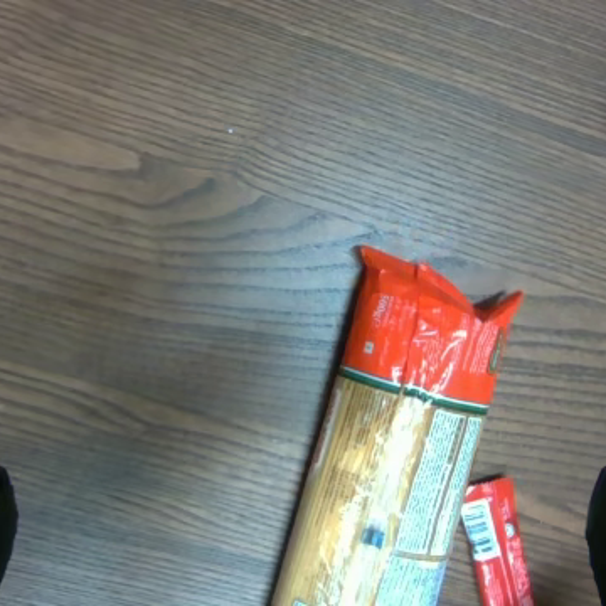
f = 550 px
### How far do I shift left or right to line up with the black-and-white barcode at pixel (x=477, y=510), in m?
About 0.106 metres to the right.

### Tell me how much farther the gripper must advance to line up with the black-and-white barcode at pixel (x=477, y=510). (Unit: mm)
158 millimetres forward.

